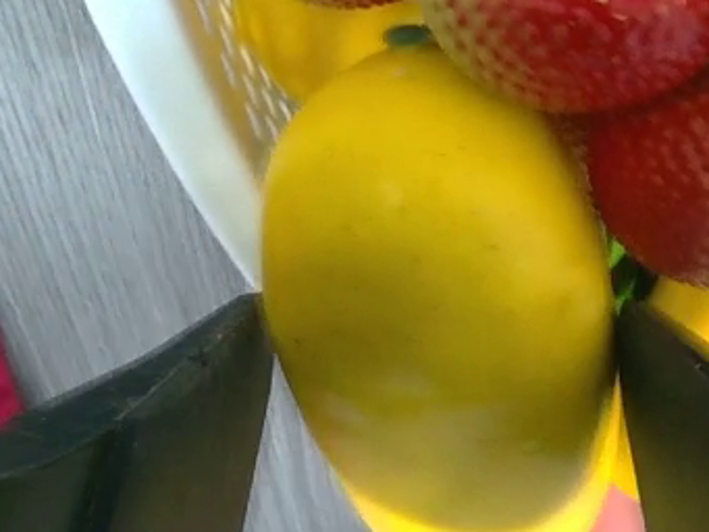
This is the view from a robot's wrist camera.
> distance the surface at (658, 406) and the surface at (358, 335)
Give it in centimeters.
4.5 cm
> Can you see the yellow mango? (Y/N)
Y
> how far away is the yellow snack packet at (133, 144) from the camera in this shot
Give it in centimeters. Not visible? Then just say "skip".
skip
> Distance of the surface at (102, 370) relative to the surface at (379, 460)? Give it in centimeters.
16.4 cm
